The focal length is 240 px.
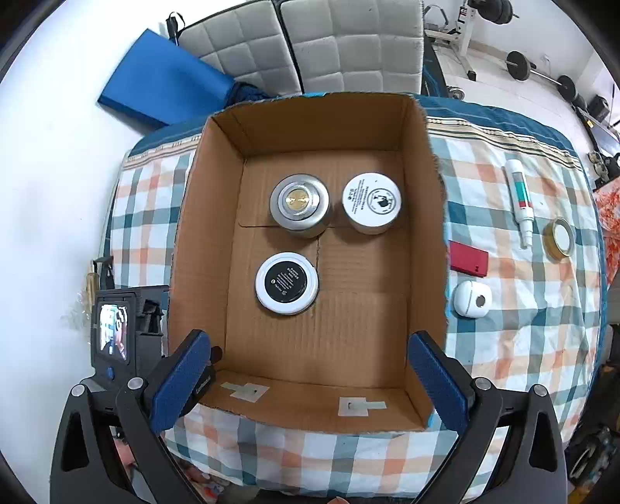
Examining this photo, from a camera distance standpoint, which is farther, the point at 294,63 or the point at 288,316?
the point at 294,63

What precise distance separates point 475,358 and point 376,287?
181 millimetres

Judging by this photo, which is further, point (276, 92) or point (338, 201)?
point (276, 92)

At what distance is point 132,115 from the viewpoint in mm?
456

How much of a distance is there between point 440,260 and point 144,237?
480mm

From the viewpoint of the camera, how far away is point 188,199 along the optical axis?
239 millimetres

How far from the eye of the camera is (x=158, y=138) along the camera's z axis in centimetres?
42.7

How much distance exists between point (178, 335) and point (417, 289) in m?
0.271

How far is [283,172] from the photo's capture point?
0.340 metres

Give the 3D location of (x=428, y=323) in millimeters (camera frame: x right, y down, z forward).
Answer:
(115, 58, 203)

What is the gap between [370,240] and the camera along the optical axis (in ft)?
0.999

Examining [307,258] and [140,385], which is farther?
[307,258]

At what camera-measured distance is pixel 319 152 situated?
1.097ft

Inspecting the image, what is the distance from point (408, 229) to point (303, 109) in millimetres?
206

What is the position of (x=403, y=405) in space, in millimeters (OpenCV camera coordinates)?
(103, 154, 211)

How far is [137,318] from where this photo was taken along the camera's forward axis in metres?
0.142

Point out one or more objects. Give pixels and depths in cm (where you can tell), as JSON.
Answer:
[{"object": "checked cloth", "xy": [515, 310]}, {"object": "red case", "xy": [468, 259], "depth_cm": 26.8}, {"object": "open cardboard box", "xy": [202, 248], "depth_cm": 26.8}]

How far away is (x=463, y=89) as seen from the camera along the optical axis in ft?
3.389
